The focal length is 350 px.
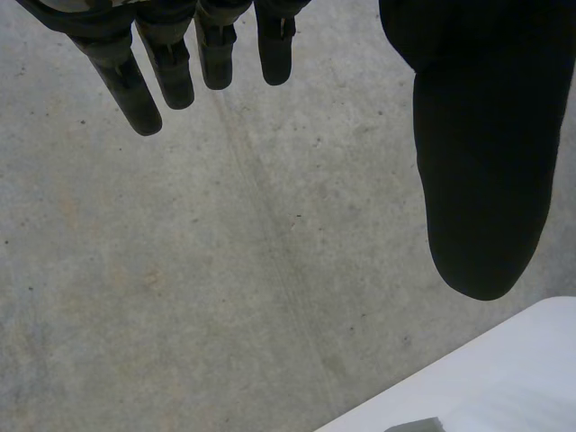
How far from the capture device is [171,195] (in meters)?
0.710

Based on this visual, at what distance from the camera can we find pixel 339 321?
767mm

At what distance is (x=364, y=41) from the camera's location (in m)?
0.880

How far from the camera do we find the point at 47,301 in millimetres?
630

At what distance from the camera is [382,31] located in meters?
0.899

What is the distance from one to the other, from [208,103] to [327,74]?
11.55 inches

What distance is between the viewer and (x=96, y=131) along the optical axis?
688mm

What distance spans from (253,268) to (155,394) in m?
0.297

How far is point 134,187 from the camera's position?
69.4 cm

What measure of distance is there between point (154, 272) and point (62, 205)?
0.209 meters

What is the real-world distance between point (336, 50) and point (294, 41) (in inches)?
4.12

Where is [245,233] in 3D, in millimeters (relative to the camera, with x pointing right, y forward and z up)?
(-91, 740, -30)

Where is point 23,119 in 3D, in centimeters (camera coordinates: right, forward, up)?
(-49.7, 65.6, 18.7)

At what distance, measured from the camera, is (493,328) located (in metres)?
0.865

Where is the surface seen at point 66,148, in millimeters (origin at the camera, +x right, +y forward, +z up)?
(-425, 669, 134)

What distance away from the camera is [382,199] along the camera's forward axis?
0.836m

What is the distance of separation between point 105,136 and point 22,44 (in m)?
0.227

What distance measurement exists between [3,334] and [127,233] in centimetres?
26.1
